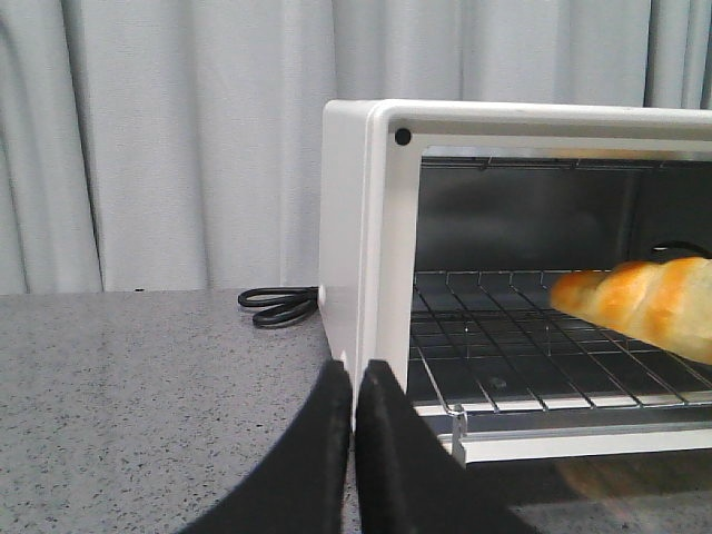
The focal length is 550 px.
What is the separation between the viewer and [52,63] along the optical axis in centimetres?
52.1

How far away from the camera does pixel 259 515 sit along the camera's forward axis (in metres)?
0.062

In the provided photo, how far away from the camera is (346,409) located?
9.0cm

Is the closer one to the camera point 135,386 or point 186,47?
point 135,386

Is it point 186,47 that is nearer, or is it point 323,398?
point 323,398

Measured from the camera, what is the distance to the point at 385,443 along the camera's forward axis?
80 millimetres

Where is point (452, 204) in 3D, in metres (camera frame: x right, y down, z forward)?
(0.087, -0.037, 0.499)

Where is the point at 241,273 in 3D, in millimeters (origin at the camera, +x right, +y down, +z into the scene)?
(-134, 33, 639)

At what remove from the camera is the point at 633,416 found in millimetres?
302

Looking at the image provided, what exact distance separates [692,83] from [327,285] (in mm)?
548

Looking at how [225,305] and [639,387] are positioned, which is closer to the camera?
[639,387]

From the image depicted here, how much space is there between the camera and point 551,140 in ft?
0.871

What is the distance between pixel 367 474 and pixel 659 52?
0.725m

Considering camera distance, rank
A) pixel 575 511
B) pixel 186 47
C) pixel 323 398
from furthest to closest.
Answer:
pixel 186 47 > pixel 575 511 > pixel 323 398

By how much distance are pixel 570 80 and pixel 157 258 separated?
508mm

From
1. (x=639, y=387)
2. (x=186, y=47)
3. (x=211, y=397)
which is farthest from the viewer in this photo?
(x=186, y=47)

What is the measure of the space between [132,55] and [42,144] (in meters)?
0.123

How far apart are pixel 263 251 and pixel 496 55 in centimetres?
34.4

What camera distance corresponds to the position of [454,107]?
24.7cm

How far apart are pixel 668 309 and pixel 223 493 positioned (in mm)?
254

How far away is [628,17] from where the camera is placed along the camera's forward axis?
2.117ft

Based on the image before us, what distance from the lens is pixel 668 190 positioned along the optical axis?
483mm

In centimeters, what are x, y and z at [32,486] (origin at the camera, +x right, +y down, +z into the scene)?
(-17.5, 13.1, 29.8)
